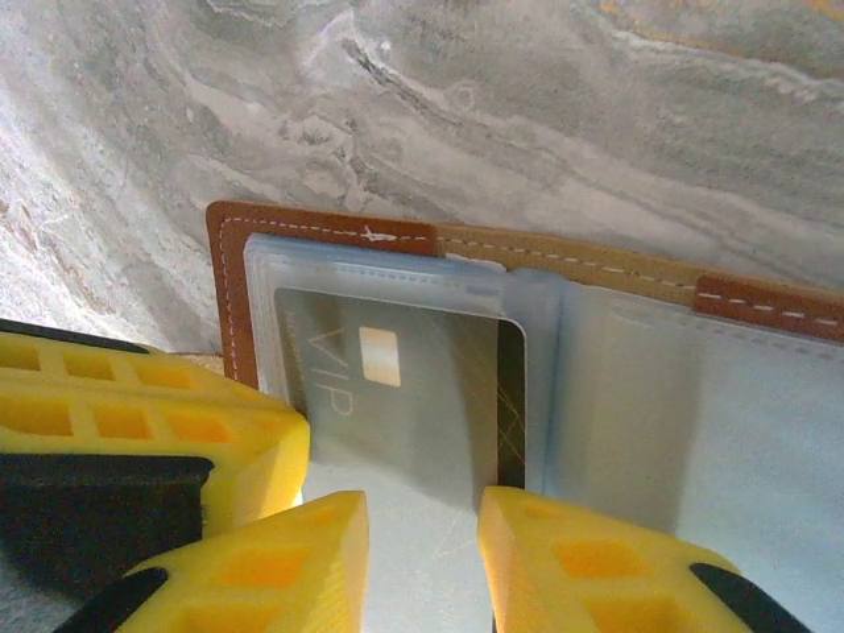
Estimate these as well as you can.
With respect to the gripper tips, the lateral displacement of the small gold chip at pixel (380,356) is 0.4 inches to the left.
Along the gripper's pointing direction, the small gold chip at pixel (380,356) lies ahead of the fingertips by 0.6 inches.
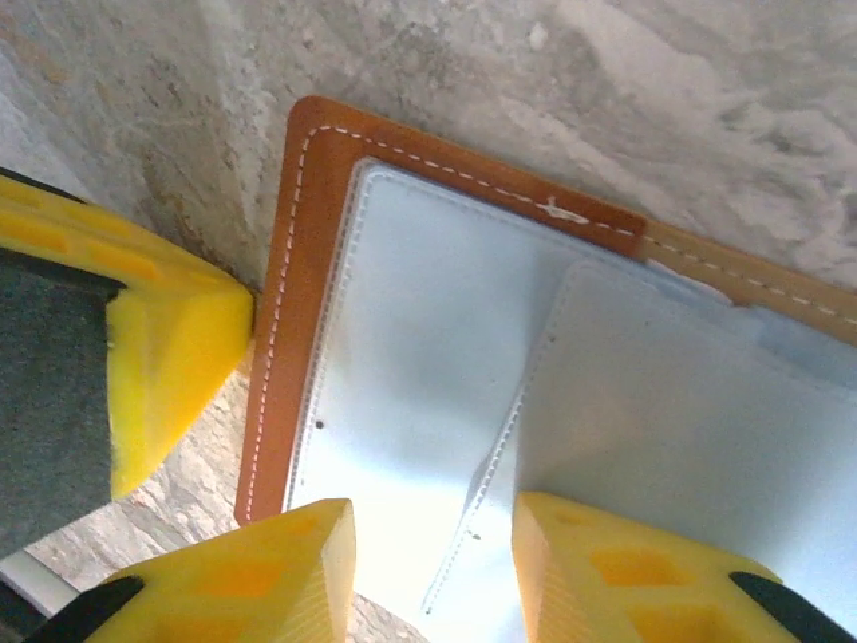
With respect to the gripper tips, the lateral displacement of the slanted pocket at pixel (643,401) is 1.2 inches to the right.
